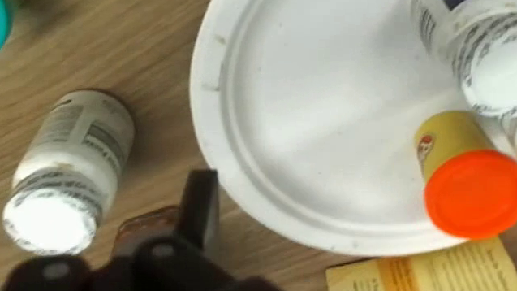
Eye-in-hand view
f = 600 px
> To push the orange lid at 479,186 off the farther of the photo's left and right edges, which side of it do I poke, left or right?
Right
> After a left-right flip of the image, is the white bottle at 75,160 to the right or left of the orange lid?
Right
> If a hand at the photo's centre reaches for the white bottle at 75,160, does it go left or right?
Left
